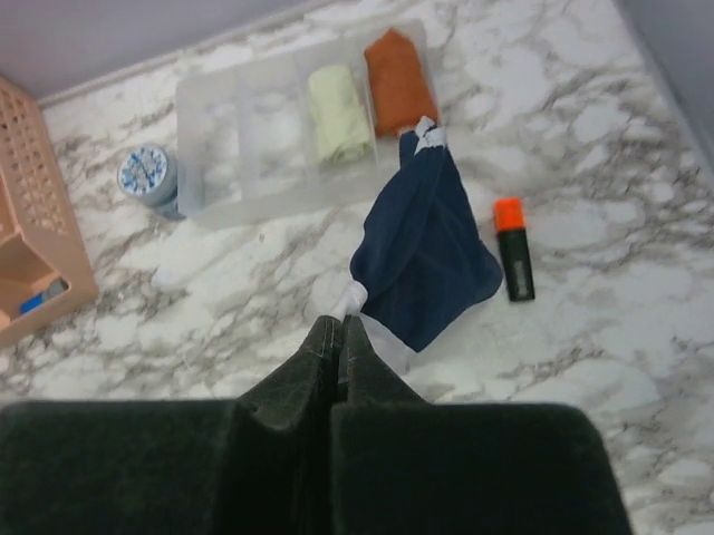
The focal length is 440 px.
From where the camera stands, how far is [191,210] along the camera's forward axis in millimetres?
481

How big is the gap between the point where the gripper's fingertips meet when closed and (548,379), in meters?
0.33

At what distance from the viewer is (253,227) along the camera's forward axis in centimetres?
50.6

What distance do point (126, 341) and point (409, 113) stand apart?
0.41 meters

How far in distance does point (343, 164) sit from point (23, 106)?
452mm

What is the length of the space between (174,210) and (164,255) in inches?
2.29

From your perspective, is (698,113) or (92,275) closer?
(698,113)

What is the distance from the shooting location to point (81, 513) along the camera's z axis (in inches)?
1.11

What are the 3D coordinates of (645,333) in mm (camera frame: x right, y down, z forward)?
(267, 59, 406)

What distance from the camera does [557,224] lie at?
445 mm

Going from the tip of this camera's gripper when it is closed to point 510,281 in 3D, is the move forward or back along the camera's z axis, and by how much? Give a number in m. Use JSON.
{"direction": "forward", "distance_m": 0.283}

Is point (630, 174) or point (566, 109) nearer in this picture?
point (630, 174)

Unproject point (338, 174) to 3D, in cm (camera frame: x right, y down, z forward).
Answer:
(-2.4, -10.8, 49.0)

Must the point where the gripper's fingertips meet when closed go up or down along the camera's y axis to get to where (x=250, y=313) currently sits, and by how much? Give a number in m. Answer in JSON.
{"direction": "down", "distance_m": 0.028}

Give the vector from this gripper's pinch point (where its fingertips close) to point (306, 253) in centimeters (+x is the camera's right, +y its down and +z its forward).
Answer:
(-5.4, -3.8, 33.8)

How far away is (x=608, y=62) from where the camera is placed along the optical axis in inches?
18.73

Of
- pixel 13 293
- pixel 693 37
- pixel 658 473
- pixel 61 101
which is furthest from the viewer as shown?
pixel 61 101

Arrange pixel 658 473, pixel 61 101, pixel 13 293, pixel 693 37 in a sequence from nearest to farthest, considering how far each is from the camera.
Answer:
pixel 658 473, pixel 693 37, pixel 13 293, pixel 61 101

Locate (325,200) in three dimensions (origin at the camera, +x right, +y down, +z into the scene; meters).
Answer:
(-0.038, -0.076, 0.475)

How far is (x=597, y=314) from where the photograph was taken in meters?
0.42

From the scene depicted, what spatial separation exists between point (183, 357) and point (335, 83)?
13.65 inches

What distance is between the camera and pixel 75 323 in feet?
1.70

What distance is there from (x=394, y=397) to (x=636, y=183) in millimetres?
467

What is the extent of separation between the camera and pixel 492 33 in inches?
20.08

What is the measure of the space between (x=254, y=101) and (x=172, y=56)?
0.514 ft

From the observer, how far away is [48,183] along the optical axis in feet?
1.78
